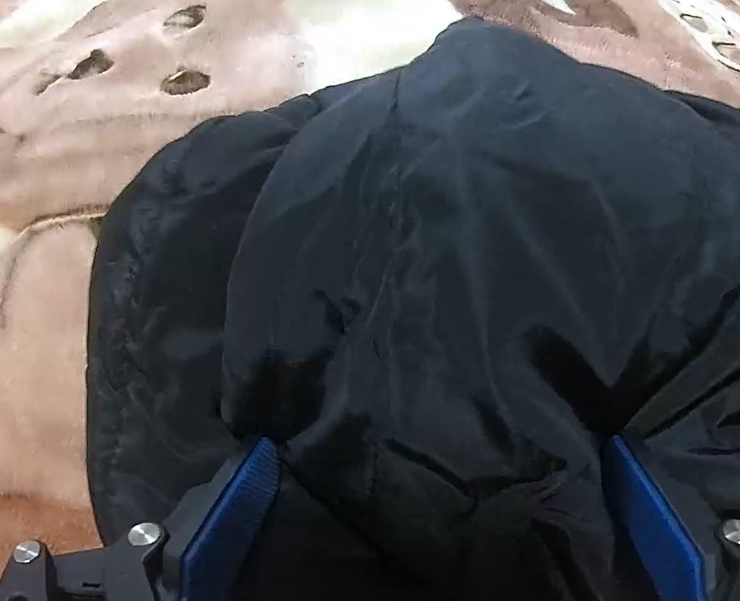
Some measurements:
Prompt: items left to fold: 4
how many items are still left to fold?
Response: 4 items

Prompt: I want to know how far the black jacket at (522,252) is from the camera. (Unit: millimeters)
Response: about 96mm

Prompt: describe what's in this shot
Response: A dark, shiny fabric item, likely a jacket, lies on a plush brown, pink and cream patterned blanket, with two blue-padded gripper fingers at the bottom of the view.

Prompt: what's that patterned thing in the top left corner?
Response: It's a soft, plush blanket.

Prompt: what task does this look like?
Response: Handling or folding a garment

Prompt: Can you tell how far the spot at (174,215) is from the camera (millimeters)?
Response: about 131mm

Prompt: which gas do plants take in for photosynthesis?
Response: Carbon dioxide

